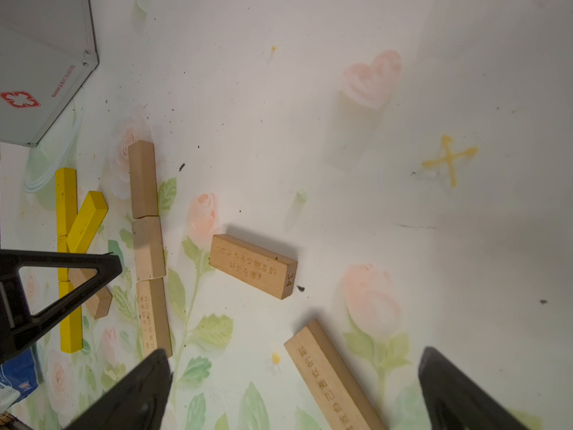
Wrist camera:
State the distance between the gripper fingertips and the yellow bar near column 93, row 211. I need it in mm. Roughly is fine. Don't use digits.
Three hundred forty millimetres.
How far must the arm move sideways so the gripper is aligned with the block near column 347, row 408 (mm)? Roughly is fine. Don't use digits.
Thirty-two millimetres to the right.
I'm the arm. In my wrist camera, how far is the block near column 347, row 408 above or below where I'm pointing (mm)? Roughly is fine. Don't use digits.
Eighty-one millimetres down.
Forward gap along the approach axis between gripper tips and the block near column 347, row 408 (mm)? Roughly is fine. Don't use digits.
Twenty-seven millimetres.
